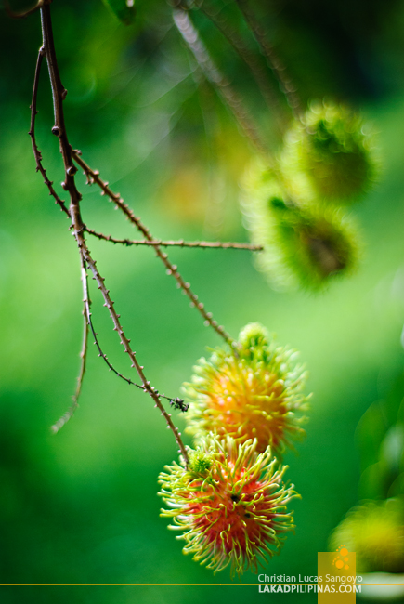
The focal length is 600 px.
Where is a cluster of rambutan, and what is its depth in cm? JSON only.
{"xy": [237, 453], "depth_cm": 20.8}
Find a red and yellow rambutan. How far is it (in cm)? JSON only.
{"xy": [228, 504], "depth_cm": 19.4}
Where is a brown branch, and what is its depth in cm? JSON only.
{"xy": [157, 248], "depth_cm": 20.5}
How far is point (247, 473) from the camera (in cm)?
19.7
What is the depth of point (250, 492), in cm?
19.9
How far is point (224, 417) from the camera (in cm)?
22.2
